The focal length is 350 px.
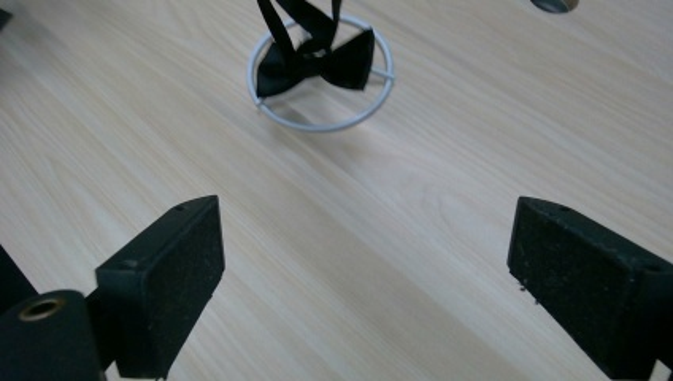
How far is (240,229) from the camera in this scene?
268mm

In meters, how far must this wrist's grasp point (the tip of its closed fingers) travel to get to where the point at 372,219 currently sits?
0.16

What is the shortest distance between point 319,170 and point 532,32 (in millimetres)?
254

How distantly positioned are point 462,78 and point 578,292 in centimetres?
28.1

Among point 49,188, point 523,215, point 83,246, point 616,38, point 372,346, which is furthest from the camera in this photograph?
point 616,38

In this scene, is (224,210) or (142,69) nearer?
(224,210)

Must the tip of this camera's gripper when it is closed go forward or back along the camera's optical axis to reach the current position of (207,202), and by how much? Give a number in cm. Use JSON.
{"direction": "back", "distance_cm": 2.4}

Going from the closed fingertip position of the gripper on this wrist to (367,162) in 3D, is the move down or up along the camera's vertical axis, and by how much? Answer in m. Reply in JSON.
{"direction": "up", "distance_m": 0.029}

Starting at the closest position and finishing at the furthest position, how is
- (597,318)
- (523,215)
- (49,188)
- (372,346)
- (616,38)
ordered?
(597,318)
(523,215)
(372,346)
(49,188)
(616,38)

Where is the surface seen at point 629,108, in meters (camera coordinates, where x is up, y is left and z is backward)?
(0.072, -0.258, -0.301)

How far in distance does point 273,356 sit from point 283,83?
18.0cm

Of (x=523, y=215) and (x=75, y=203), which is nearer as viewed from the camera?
(x=523, y=215)

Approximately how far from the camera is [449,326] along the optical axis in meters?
0.24

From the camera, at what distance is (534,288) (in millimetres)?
87

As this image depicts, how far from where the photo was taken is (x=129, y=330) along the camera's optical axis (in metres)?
0.06

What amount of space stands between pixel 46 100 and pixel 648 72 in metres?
0.56

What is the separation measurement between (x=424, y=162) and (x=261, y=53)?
0.19 metres

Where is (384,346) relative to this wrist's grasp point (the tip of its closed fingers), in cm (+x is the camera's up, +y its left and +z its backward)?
(-10.0, -2.4, -12.1)

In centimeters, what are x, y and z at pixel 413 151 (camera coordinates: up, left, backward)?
(3.2, -6.5, -29.0)

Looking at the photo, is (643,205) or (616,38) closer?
(643,205)

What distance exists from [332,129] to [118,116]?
0.647 ft

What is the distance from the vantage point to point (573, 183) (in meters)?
0.28

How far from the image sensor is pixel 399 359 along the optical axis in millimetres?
230

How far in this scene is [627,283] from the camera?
6.2 centimetres

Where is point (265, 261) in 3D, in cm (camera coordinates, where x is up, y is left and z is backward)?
(-5.3, 5.2, -25.7)

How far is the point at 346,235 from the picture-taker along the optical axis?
26.3cm

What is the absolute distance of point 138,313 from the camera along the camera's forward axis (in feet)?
0.20
